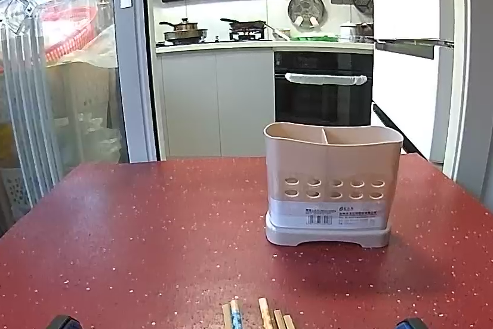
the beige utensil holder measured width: 5.8 inches
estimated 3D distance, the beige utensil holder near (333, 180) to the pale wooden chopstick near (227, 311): 7.1 inches
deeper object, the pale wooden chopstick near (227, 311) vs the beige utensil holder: the beige utensil holder
